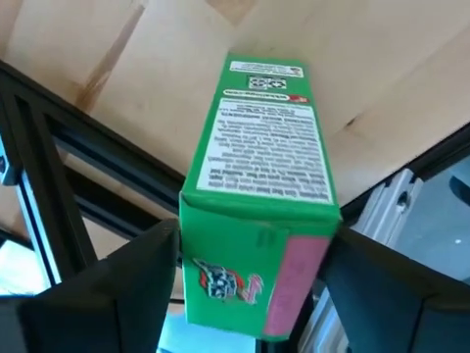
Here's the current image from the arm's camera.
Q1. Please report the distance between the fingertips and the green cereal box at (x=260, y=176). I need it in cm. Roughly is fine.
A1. It's 3 cm.

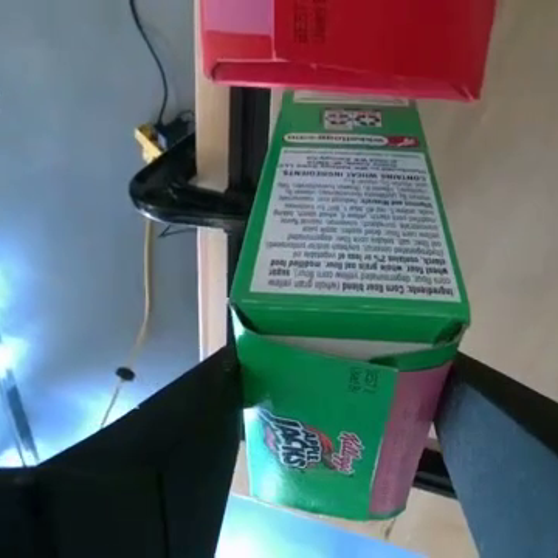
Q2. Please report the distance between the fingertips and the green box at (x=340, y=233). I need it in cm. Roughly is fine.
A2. It's 3 cm.

